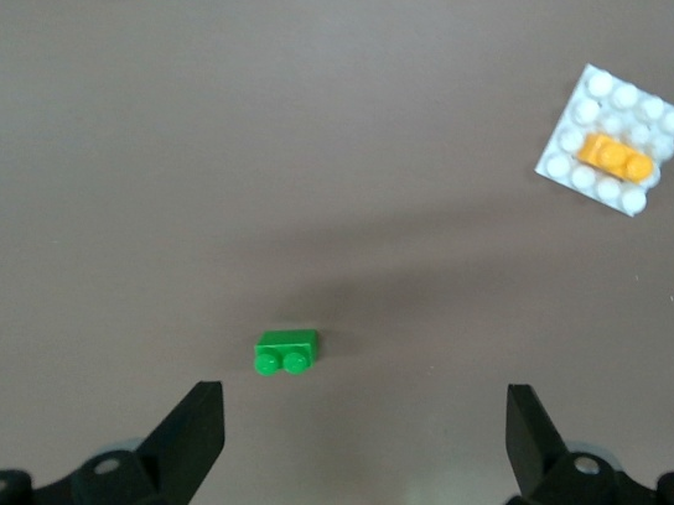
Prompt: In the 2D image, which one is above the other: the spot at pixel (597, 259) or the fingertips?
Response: the spot at pixel (597, 259)

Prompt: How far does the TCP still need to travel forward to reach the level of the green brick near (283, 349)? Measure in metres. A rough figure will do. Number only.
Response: 0.36

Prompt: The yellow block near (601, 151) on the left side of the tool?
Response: no

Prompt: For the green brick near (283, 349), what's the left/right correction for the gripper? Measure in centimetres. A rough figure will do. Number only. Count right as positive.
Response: -12

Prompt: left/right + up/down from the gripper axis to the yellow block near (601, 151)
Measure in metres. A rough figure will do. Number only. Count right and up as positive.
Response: (0.23, 0.10)

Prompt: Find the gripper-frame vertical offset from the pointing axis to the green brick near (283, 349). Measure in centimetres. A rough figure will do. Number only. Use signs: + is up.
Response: -12

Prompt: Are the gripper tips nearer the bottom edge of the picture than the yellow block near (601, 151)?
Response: yes

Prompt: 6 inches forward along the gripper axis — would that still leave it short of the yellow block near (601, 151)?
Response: yes

